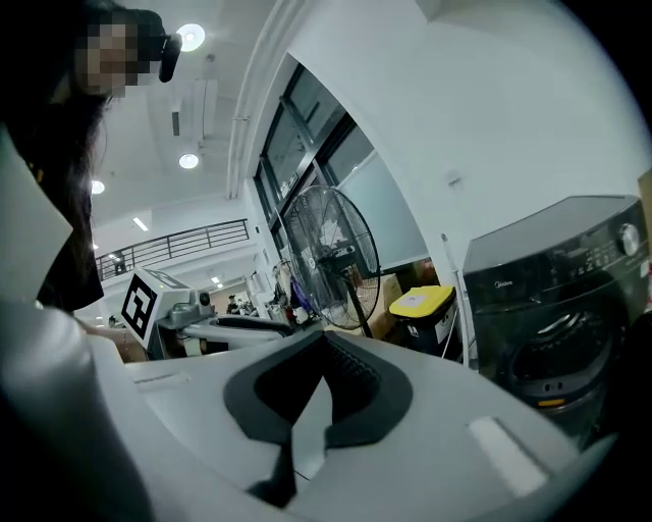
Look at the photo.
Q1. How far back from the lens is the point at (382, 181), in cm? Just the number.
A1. 147.6

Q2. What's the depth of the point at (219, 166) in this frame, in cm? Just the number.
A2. 370.6

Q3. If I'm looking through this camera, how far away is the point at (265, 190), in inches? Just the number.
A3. 157.7

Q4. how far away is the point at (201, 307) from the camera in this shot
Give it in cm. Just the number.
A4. 15.7

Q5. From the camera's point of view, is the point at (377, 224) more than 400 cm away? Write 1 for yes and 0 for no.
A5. 0

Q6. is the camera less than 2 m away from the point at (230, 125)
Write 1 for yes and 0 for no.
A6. 0

